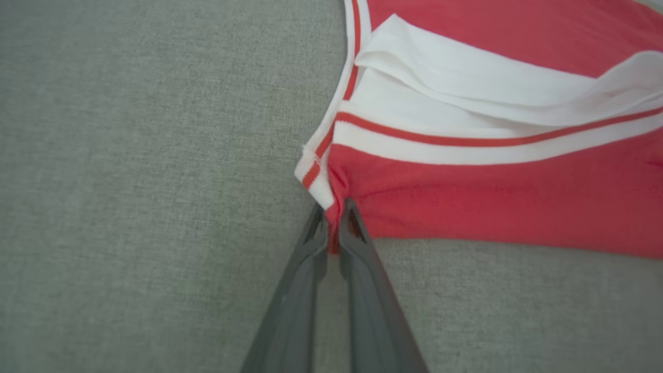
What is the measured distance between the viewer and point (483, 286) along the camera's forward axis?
0.329 ft

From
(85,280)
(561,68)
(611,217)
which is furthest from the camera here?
(561,68)

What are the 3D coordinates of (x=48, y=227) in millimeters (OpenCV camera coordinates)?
(-110, 19, 94)

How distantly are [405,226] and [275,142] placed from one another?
0.066 meters

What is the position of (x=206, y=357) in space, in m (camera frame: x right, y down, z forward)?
(-0.043, 0.063, 0.087)

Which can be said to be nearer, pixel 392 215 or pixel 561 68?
pixel 392 215

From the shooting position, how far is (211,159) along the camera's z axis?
0.351 ft

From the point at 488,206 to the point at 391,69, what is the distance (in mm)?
79

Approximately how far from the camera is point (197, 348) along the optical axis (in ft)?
0.287

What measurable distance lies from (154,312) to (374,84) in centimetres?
13.2

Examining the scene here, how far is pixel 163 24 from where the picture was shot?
0.134 meters

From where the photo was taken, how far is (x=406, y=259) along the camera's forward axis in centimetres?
10.1

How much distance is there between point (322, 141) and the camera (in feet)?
0.370

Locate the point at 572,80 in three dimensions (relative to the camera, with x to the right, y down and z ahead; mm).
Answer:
(134, -55, 133)

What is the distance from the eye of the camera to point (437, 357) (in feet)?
0.300

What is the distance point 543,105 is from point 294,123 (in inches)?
4.91

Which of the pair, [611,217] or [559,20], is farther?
[559,20]

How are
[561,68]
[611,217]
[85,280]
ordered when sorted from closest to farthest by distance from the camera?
[85,280]
[611,217]
[561,68]

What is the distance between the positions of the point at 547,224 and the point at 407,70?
96mm

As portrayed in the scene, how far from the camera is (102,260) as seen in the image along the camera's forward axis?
0.092 metres

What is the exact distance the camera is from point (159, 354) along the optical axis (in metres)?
0.086

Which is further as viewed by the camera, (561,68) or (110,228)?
(561,68)

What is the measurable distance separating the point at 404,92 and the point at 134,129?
125 millimetres
